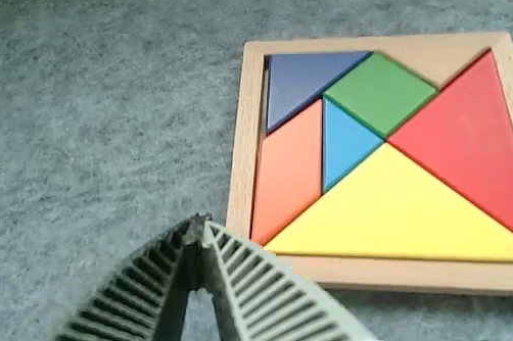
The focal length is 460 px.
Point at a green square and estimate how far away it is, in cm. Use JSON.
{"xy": [380, 91], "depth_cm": 20.0}
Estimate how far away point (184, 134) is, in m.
0.217
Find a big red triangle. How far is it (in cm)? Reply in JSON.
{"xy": [466, 149], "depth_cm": 17.9}
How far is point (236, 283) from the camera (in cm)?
10.1
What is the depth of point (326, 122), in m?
0.198
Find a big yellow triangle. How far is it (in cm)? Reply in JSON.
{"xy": [401, 216], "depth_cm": 16.9}
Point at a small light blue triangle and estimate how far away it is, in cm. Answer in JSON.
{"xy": [344, 143], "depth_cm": 19.1}
